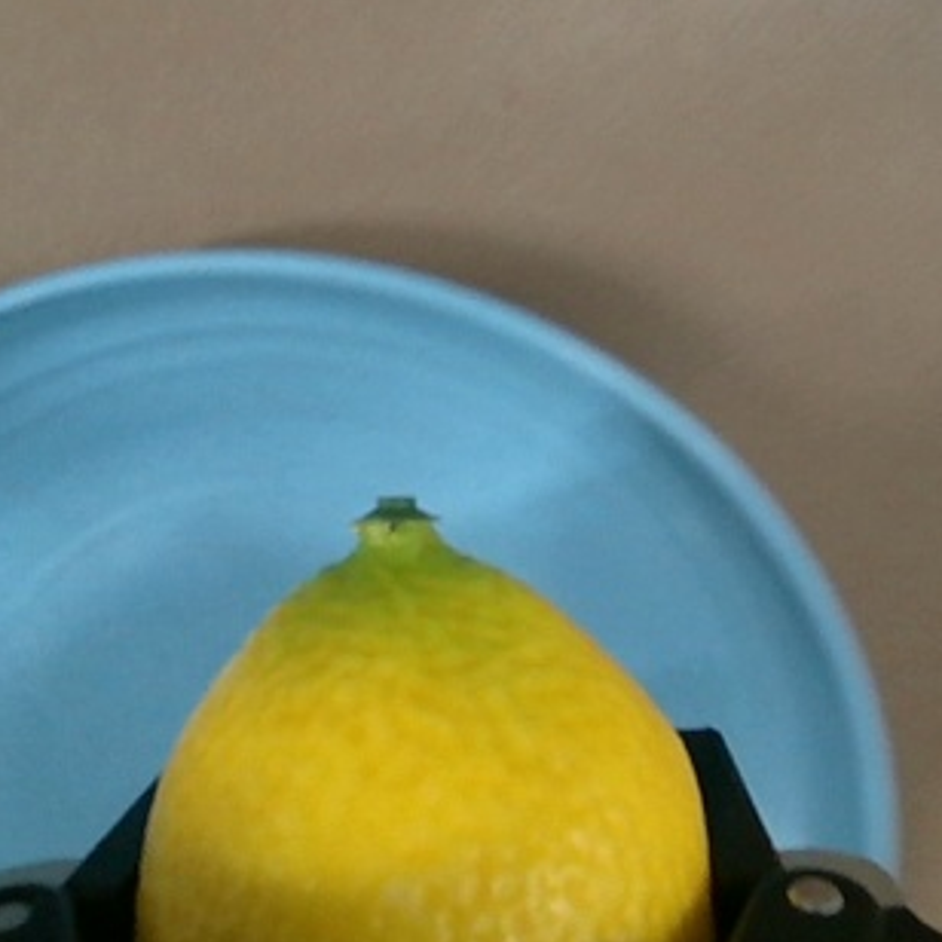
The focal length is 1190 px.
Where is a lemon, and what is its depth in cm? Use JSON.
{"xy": [426, 848], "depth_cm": 10.2}
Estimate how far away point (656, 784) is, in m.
0.115
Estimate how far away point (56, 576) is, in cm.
19.1
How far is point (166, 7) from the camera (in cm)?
18.6
